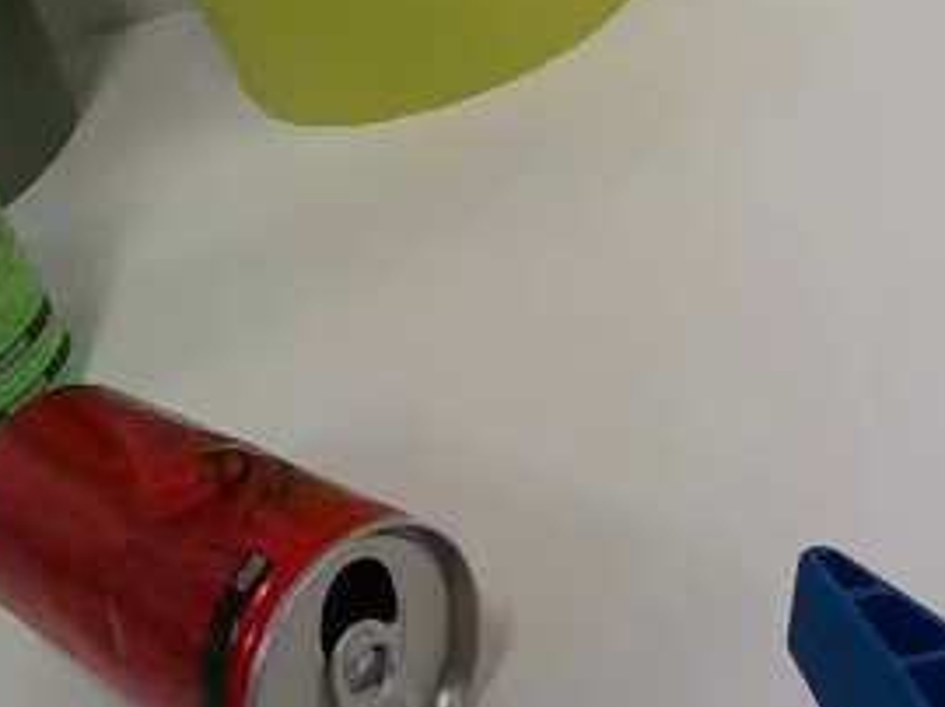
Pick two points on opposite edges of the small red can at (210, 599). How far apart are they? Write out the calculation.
True size ≈ 4.8 cm
Opposite edges: (138, 700), (302, 473)
Apparent size = sqrt((302 - 138)^2 + (700 - 473)^2) = 280 px
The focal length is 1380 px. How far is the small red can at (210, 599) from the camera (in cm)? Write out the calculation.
Distance from the camera = focal length * true size / apparent size = 1380 * 4.8 / 280 = 23.7 cm
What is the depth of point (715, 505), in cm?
26.8
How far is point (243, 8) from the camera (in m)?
0.46
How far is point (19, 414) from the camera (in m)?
0.29
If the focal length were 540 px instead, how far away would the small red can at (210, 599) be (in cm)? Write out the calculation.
Distance from the camera = focal length * true size / apparent size = 540 * 4.8 / 280 = 9.3 cm
